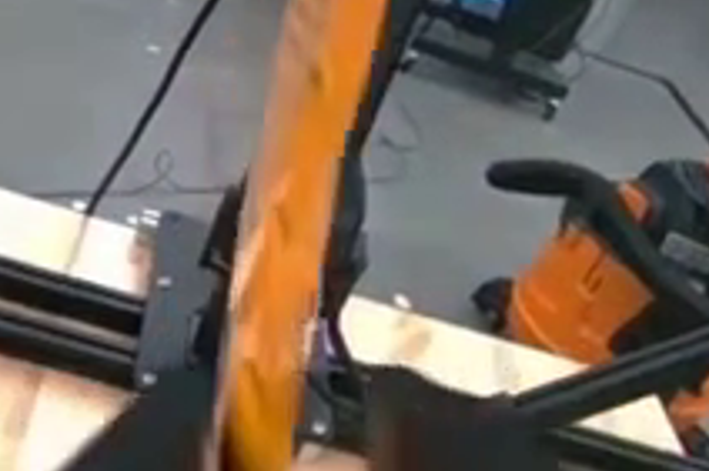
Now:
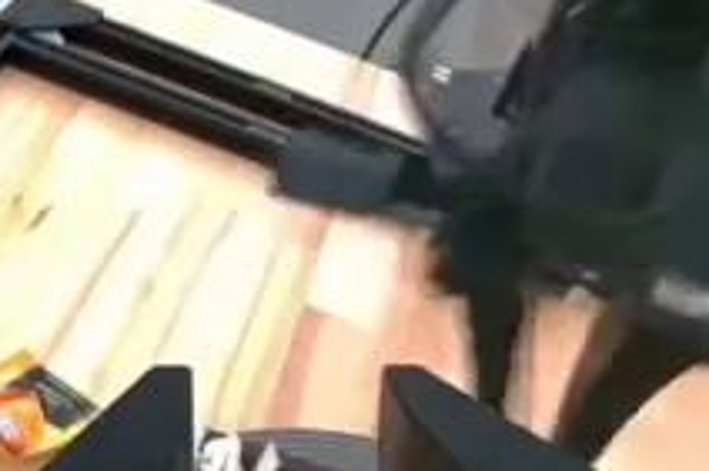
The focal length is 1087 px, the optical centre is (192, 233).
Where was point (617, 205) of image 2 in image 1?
moved
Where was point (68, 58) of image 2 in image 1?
out of view
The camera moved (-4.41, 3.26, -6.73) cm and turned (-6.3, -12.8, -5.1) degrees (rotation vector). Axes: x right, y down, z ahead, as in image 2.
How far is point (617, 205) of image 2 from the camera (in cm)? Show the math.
In image 1: it moved, so can't triangulate
Depth: about 26.5 cm
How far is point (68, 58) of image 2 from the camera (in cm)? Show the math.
In image 1: out of view, so can't triangulate
Depth: about 75.1 cm
